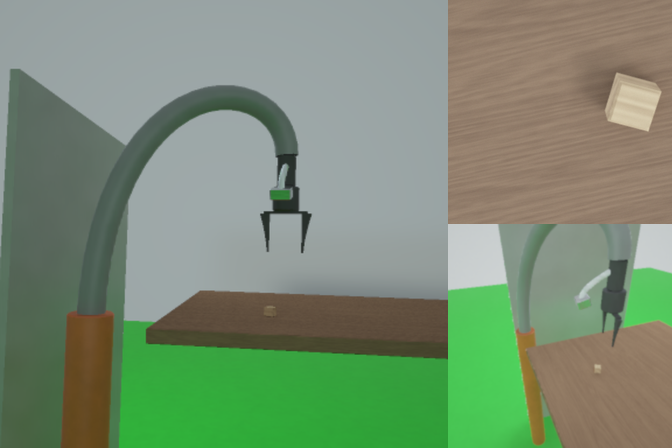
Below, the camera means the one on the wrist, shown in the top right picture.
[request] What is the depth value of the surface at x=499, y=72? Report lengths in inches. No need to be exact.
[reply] ~11 inches.
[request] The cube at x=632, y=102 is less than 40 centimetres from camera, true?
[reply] Yep.
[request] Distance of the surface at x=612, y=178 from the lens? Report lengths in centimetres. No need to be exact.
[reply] ~28 centimetres.
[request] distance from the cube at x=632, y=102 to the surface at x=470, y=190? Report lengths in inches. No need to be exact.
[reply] ~4 inches.
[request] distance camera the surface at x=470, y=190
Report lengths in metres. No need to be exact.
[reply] ~0.29 metres.
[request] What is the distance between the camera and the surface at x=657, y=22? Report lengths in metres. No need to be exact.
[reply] ~0.26 metres.
